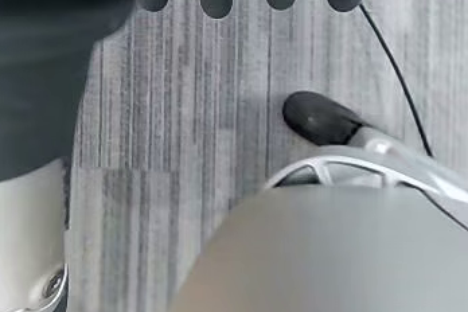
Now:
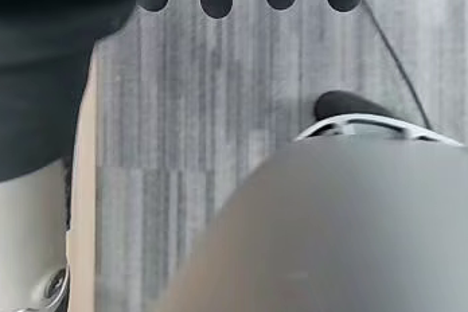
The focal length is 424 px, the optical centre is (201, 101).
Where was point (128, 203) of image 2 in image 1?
[87, 205]
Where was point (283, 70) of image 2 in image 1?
[251, 69]
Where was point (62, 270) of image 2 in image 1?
on the gripper
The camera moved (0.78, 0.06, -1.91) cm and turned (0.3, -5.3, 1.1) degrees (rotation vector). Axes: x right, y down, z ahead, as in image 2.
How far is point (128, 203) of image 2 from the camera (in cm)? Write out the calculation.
Match in image 1: (87, 205)
Lens distortion: small
Corrected for the turn = (87, 205) rotated by (-0.3, 5.3, -1.1) degrees = (130, 207)
Parallax in y = 207 − 203 = 4 px, too small to triangulate
Depth ≈ 68.5 cm
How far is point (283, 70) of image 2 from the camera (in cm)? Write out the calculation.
Match in image 1: (251, 69)
Lens distortion: small
Corrected for the turn = (251, 69) rotated by (-0.3, 5.3, -1.1) degrees = (291, 69)
Parallax in x = 291 − 283 = 8 px, too small to triangulate
Depth ≈ 62.1 cm
